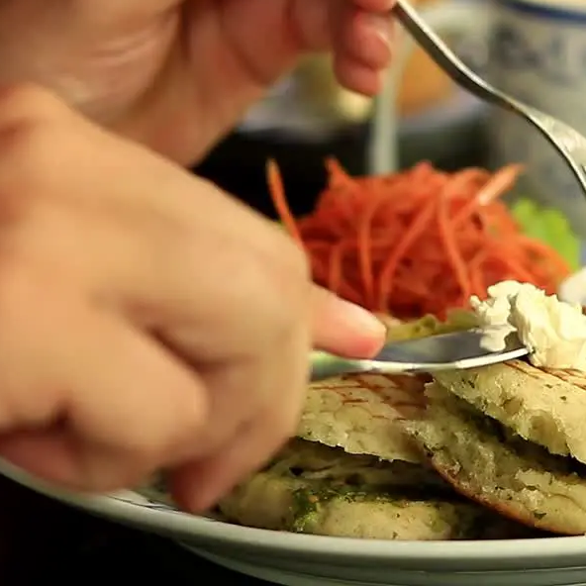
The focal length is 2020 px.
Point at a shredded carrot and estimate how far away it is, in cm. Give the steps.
Location: (416, 239)
Edge pixels: (279, 219), (563, 259)
Size in pixels = √((563 − 279)² + (259 − 219)²) = 287 px
True size ≈ 8.1 cm
Distance = focal length × true size ÷ size in pixels = 2020 × 8.1 ÷ 287 = 57.0 cm
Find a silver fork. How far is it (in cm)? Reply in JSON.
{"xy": [559, 141], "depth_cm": 53.7}
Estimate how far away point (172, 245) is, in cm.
36.9
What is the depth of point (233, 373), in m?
0.383
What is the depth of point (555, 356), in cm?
47.5
